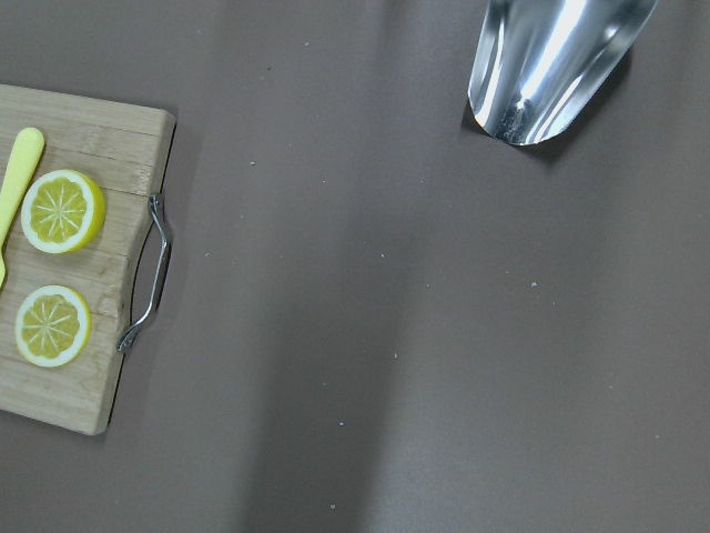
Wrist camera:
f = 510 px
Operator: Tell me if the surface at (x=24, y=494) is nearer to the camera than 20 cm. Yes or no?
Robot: No
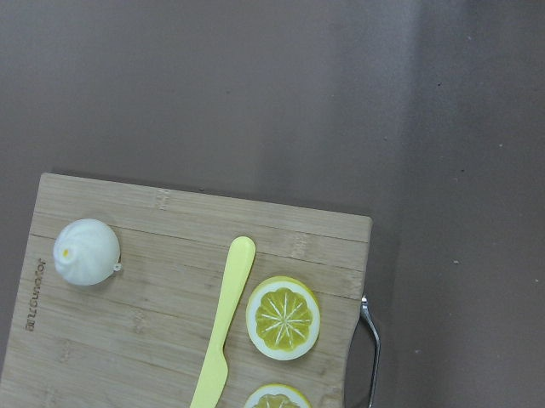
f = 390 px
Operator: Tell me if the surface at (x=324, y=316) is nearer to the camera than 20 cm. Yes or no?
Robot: No
